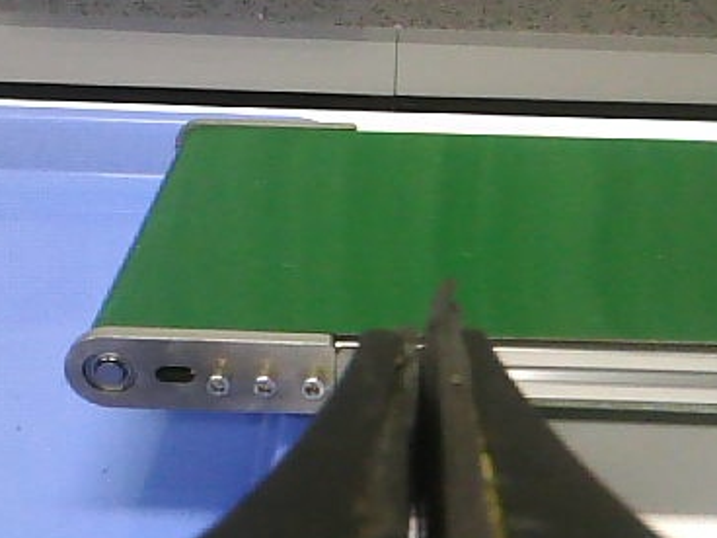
Which is nearer to us in this shot, the spot at pixel (16,26) or the spot at pixel (188,486)? Answer: the spot at pixel (188,486)
What depth would a depth sensor at the camera report for the spot at pixel (174,86)? Answer: 62.4 cm
what is the distance from camera to the spot at pixel (223,178) minus the distance to the spot at pixel (226,521) Answer: 31.6 cm
From where this photo was taken, how far away is the spot at pixel (519,466)? Answer: 8.4 cm
